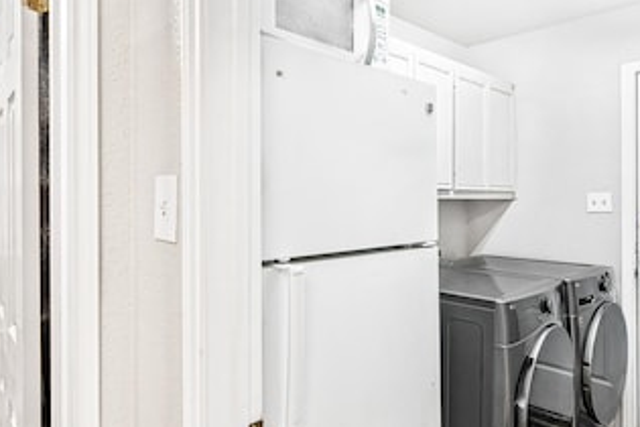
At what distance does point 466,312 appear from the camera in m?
1.97

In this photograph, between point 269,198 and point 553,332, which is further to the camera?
point 553,332

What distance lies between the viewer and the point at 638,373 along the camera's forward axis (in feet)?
10.3

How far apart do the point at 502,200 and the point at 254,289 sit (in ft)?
9.44

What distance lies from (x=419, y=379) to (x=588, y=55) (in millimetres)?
2538

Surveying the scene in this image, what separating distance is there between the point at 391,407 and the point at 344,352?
0.83 feet

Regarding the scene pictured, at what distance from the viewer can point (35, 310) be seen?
3.48 feet

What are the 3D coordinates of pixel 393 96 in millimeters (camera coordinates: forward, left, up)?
(1320, -162, 285)

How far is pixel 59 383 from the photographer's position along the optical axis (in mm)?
974

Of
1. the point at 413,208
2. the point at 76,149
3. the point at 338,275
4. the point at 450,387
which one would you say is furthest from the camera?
the point at 450,387

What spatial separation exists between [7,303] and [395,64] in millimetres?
1846

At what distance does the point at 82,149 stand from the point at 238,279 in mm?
408

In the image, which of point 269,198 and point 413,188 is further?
point 413,188

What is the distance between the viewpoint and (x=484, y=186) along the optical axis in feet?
10.2

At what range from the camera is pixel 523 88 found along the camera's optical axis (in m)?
3.44

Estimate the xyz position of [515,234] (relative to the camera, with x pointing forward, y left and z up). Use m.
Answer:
(3.48, -1.14, -0.13)

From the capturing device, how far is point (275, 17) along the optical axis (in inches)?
43.7

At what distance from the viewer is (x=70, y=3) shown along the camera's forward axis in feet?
3.09

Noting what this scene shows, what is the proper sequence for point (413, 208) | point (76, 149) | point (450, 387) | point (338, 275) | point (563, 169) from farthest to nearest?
1. point (563, 169)
2. point (450, 387)
3. point (413, 208)
4. point (338, 275)
5. point (76, 149)

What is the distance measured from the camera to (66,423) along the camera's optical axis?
97 centimetres

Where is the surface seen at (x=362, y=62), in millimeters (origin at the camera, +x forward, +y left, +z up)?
(1401, -95, 397)

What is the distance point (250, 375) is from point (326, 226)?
1.15ft

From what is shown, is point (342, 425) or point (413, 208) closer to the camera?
point (342, 425)
